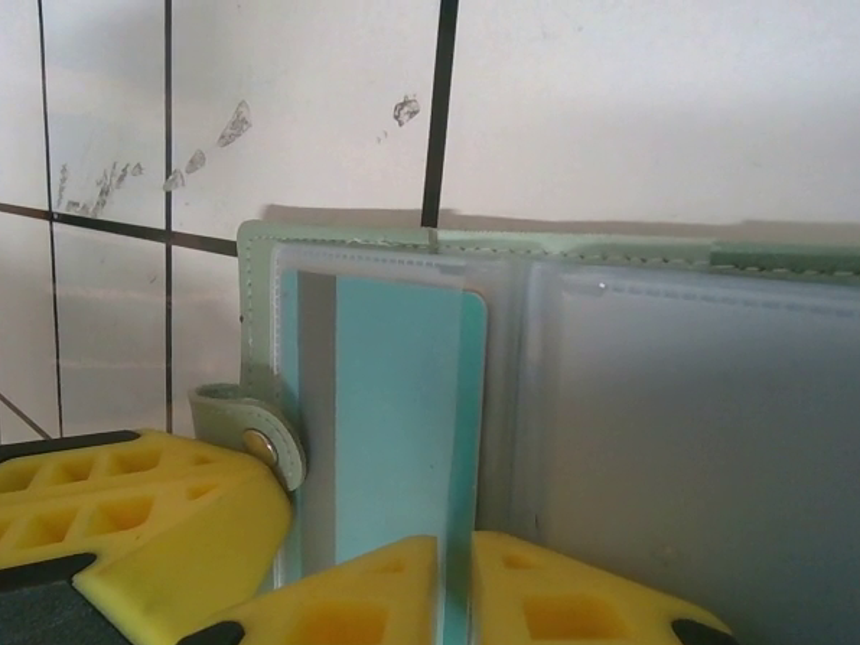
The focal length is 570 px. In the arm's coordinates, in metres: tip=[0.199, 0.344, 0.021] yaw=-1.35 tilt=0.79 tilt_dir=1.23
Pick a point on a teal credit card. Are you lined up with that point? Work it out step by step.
Teal credit card: pixel (380, 357)
Spot straight below the gripper: (466, 556)
Offset right in the image: about -0.018 m
Offset up in the image: about 0.033 m
Image right, in the arm's axes = (cos(yaw), sin(yaw)) = (cos(-1.35), sin(-1.35)) = (0.219, -0.976)
Image up, in the arm's axes = (-sin(yaw), cos(yaw)) = (0.976, 0.219)
Move = offset right * image right + offset up * image up = -0.018 * (0.219, -0.976) + 0.033 * (0.976, 0.219) = (0.028, 0.025) m
Goal = tip + move = (0.199, 0.344) + (0.028, 0.025) = (0.227, 0.369) m
Distance to move = sqrt(0.028^2 + 0.025^2) = 0.038 m
Lined up (within 0.02 m)? 0.038 >= 0.02, so no
